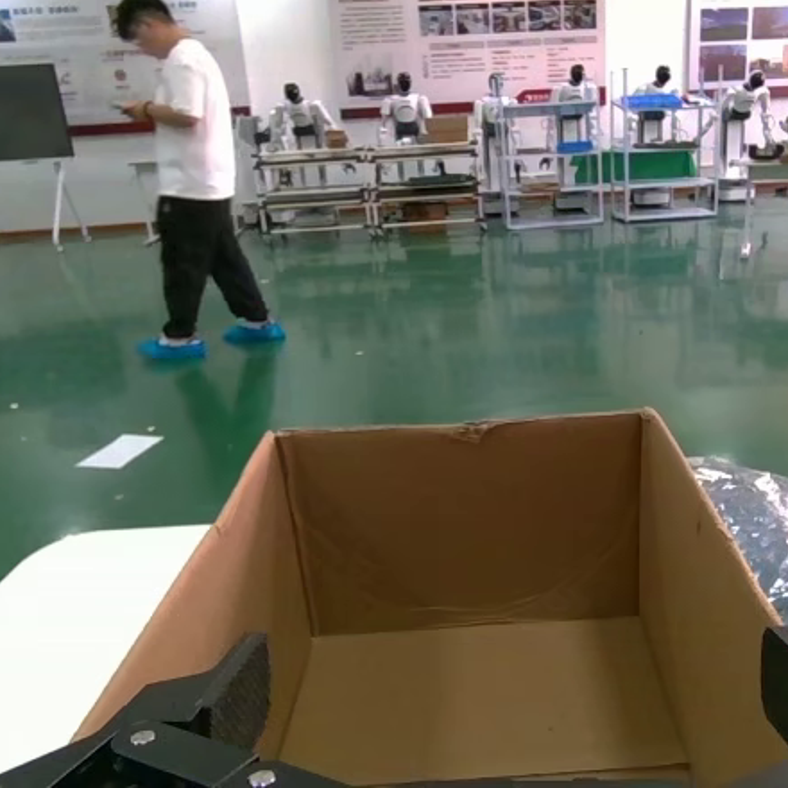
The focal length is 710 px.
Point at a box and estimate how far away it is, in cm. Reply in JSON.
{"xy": [505, 599], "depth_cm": 48.3}
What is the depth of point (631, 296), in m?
4.243
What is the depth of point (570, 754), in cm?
38.6
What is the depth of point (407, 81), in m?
7.219
